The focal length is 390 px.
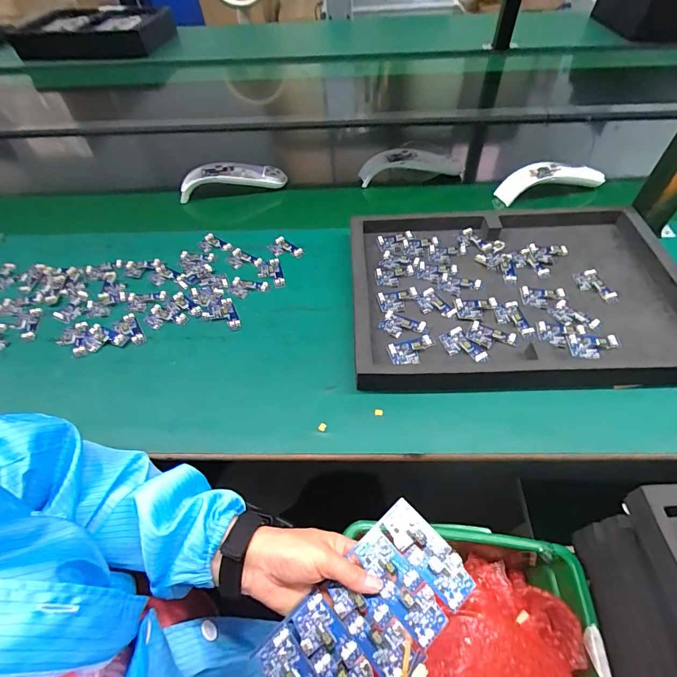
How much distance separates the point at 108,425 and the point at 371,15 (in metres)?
1.894

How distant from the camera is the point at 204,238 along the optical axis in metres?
0.638

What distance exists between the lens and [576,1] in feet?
6.304

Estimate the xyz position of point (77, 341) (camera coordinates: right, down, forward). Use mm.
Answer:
(-350, 4, 517)

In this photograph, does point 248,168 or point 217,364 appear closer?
point 217,364

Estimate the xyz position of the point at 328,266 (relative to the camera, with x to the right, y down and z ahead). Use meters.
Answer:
(-0.015, -0.112, 0.597)

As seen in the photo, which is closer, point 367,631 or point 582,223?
point 367,631

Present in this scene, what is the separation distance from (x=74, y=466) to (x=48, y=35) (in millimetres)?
1624

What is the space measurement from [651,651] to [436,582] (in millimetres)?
249

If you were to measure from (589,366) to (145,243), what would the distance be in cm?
67.1

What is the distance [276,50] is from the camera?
119.9cm

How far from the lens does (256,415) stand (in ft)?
1.485

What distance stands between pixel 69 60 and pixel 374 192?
4.031 ft

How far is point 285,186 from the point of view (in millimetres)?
748

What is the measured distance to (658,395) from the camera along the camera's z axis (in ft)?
1.446

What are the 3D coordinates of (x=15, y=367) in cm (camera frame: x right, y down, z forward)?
(-42.7, 3.8, 50.9)

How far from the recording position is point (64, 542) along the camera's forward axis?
0.833 feet

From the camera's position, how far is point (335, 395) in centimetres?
46.0

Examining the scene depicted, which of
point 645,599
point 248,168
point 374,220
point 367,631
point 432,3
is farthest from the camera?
point 432,3

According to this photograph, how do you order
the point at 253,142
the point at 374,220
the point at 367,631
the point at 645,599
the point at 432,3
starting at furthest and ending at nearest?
1. the point at 432,3
2. the point at 253,142
3. the point at 374,220
4. the point at 645,599
5. the point at 367,631

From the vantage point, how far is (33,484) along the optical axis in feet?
1.016

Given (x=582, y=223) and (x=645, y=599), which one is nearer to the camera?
(x=645, y=599)

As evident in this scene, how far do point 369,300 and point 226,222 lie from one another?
15.94 inches
